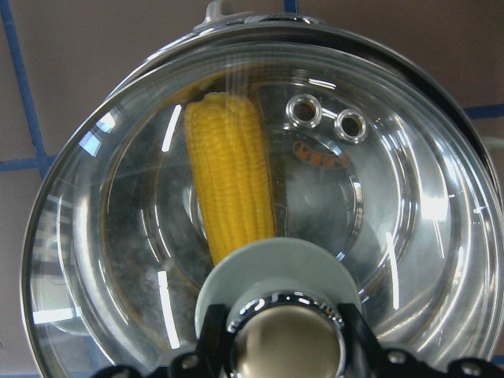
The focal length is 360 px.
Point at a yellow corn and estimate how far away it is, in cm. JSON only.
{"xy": [224, 141], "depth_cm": 22.3}
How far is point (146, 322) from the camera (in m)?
0.229
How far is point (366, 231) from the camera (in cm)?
25.8
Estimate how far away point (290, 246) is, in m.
0.158
